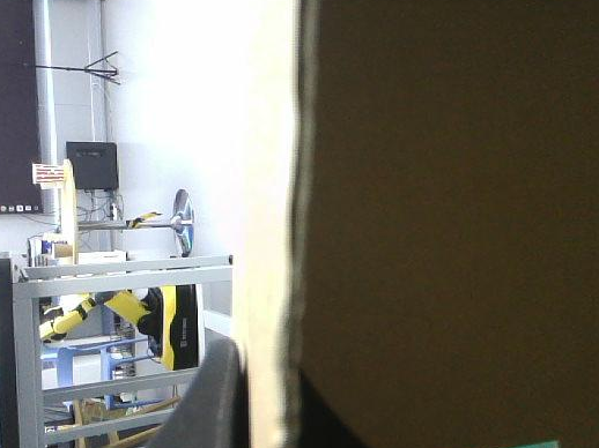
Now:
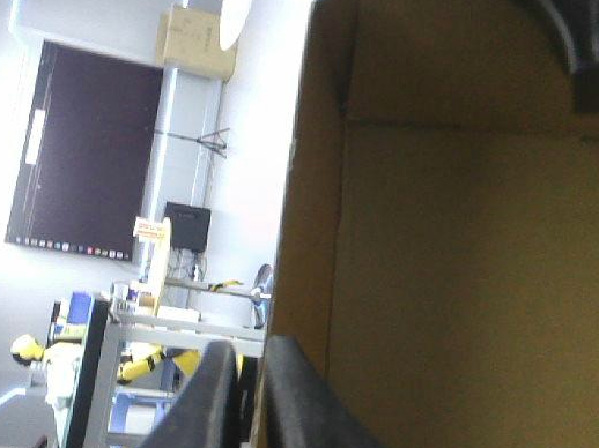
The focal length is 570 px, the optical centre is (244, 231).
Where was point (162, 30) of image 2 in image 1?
out of view
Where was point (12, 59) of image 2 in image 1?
out of view
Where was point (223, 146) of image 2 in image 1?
[114, 71]
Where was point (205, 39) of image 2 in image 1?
out of view
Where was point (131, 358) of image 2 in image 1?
[61, 311]
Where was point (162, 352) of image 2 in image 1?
[91, 299]
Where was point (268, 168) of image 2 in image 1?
[166, 89]
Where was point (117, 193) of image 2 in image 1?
[10, 142]
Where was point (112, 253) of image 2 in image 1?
[20, 207]
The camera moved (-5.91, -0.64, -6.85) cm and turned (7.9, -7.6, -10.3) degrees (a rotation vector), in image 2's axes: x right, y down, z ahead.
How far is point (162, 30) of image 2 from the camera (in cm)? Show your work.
Same point in image 1: out of view, so can't triangulate
Depth by eye ~ 626.4 cm
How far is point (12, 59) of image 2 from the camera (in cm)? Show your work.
Same point in image 1: out of view, so can't triangulate
Depth by eye ~ 591.1 cm
